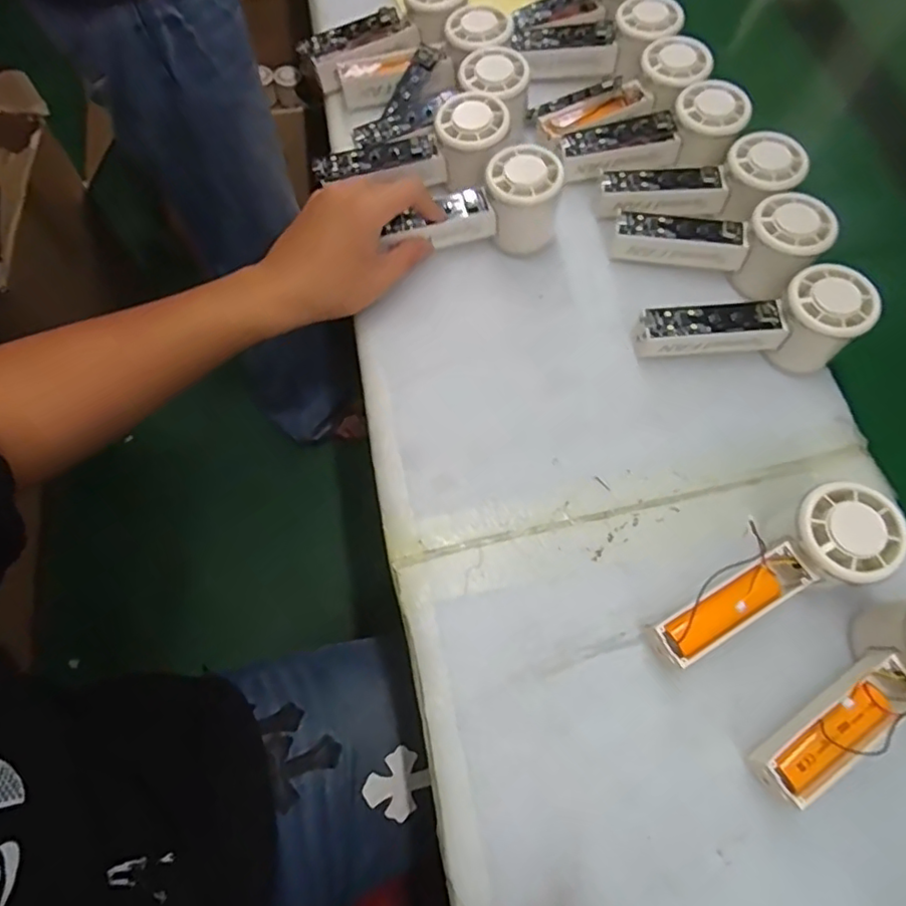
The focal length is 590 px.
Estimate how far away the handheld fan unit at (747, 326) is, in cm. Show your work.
Opposite edges: (640, 357), (880, 295)
Actual size ≈ 17.8 cm
Size in pixels = √((880 − 640)² + (357 − 295)²) = 248 px
Distance from the camera = focal length × actual size ÷ size in pixels = 590 × 17.8 ÷ 248 = 42.3 cm
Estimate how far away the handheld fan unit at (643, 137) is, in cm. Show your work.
Opposite edges: (566, 180), (751, 106)
Actual size ≈ 16.3 cm
Size in pixels = √((751 − 566)² + (180 − 106)²) = 199 px
Distance from the camera = focal length × actual size ÷ size in pixels = 590 × 16.3 ÷ 199 = 48.3 cm
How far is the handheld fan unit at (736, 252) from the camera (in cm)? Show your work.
Opposite edges: (610, 256), (838, 227)
Actual size ≈ 17.6 cm
Size in pixels = √((838 − 610)² + (256 − 227)²) = 230 px
Distance from the camera = focal length × actual size ÷ size in pixels = 590 × 17.6 ÷ 230 = 45.1 cm
